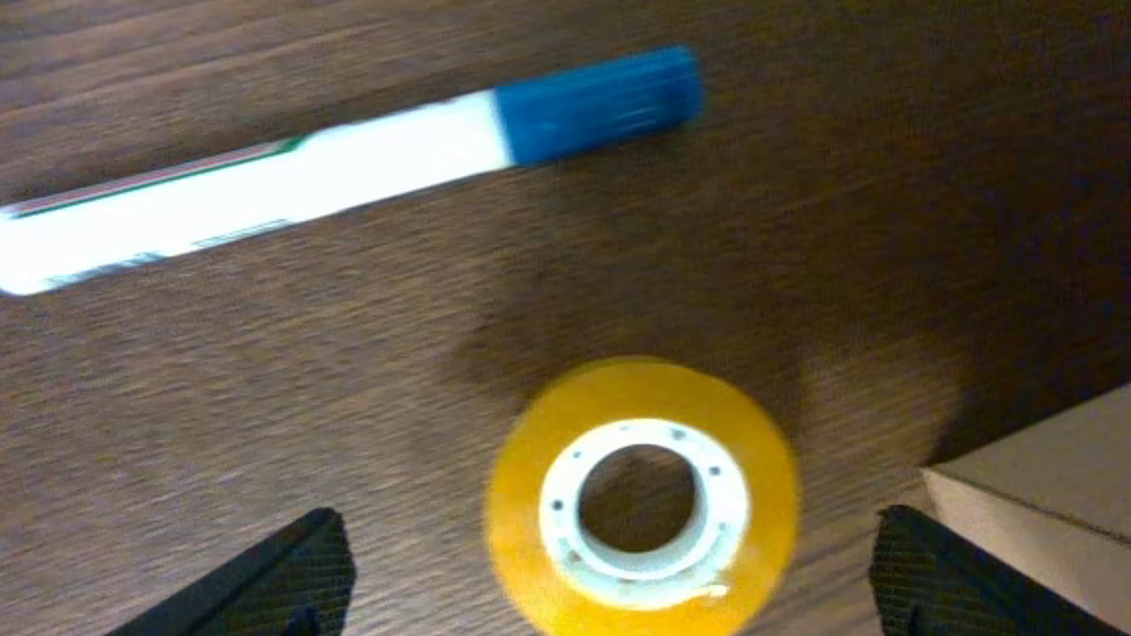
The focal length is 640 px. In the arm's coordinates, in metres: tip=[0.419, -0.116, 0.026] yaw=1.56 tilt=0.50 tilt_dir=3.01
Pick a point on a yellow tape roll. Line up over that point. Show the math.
Yellow tape roll: at (638, 607)
Spot straight below the gripper: (603, 482)
Gap right in the picture: about 0.005 m
Gap up in the picture: about -0.018 m
Picture right, in the arm's axes = (cos(yaw), sin(yaw)) = (cos(1.56), sin(1.56)) = (0.011, 1.000)
Picture up, in the arm's axes = (-sin(yaw), cos(yaw)) = (-1.000, 0.011)
Move = gap right * picture right + gap up * picture up = 0.005 * (0.011, 1.000) + (-0.018) * (-1.000, 0.011) = (0.018, 0.005) m
New position = tip + move = (0.419, -0.116) + (0.018, 0.005) = (0.437, -0.111) m
Distance to move = sqrt(0.018^2 + 0.005^2) = 0.019 m
Lined up before the move (within 0.02 m)? 0.019 < 0.02, so yes
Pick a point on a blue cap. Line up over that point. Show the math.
Blue cap: at (572, 110)
Spot straight below the gripper: (603, 482)
Gap right in the picture: about -0.007 m
Gap up in the picture: about 0.074 m
Picture right, in the arm's axes = (cos(yaw), sin(yaw)) = (cos(1.56), sin(1.56)) = (0.011, 1.000)
Picture up, in the arm's axes = (-sin(yaw), cos(yaw)) = (-1.000, 0.011)
Move = gap right * picture right + gap up * picture up = -0.007 * (0.011, 1.000) + 0.074 * (-1.000, 0.011) = (-0.074, -0.006) m
New position = tip + move = (0.419, -0.116) + (-0.074, -0.006) = (0.345, -0.122) m
Distance to move = sqrt((-0.074)^2 + (-0.006)^2) = 0.074 m
Lined up before the move (within 0.02 m)? 0.074 >= 0.02, so no
